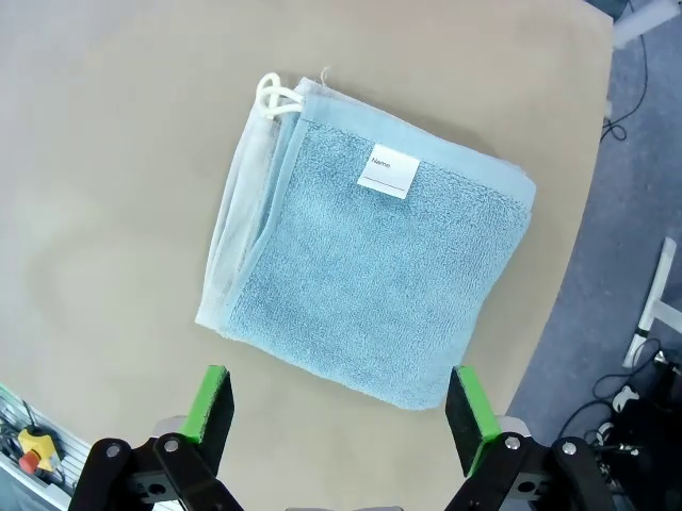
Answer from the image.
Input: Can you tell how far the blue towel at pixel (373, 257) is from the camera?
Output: approximately 25.5 cm
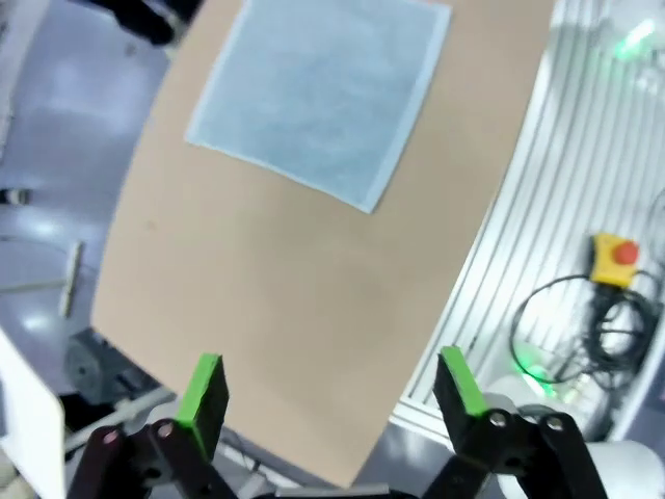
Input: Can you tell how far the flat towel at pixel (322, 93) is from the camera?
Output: approximately 52.6 cm
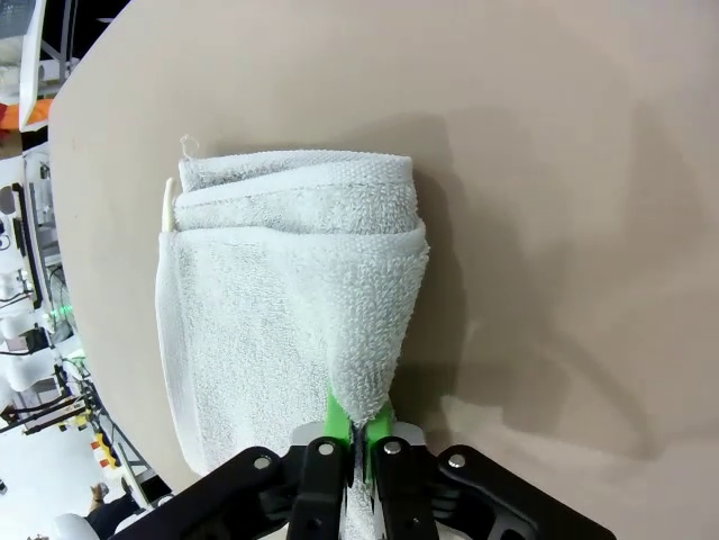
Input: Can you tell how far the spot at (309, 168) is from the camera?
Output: approximately 13.8 cm
